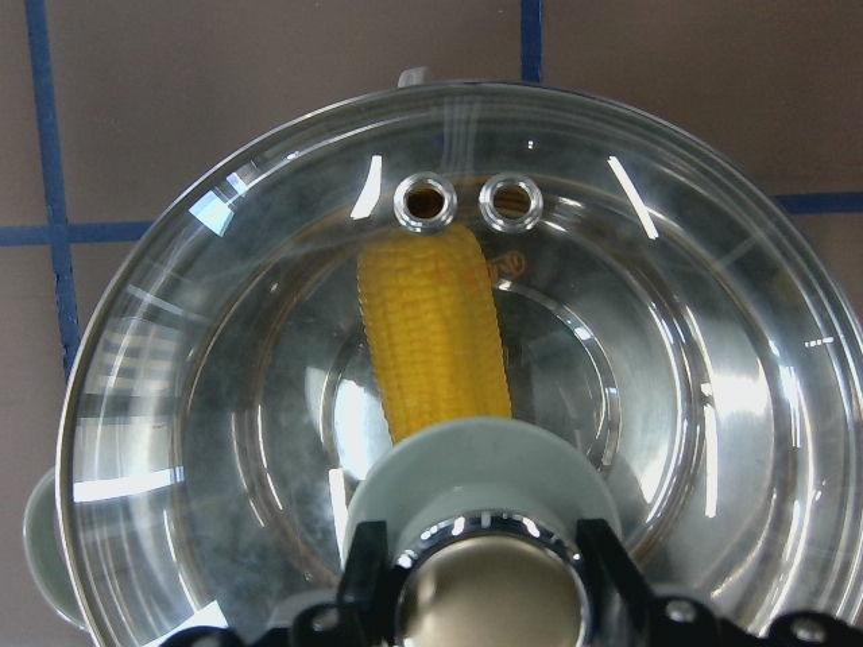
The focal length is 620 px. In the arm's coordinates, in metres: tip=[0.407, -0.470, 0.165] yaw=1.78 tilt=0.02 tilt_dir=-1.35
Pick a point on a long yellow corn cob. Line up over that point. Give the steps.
Long yellow corn cob: at (429, 316)
Going straight down, the gripper lands at: (481, 553)
Offset right in the image ≈ -0.015 m
Offset up in the image ≈ 0.055 m
Image right, in the arm's axes = (cos(yaw), sin(yaw)) = (cos(1.78), sin(1.78)) = (-0.208, 0.978)
Image up, in the arm's axes = (-sin(yaw), cos(yaw)) = (-0.978, -0.208)
Move = offset right × image right + offset up × image up = -0.015 × (-0.208, 0.978) + 0.055 × (-0.978, -0.208) = (-0.051, -0.026) m
New position = tip + move = (0.407, -0.470) + (-0.051, -0.026) = (0.356, -0.496) m
Distance to move = √((-0.051)² + (-0.026)²) = 0.057 m
Lined up before the move (within 0.02 m)? 0.057 ≥ 0.02, so no
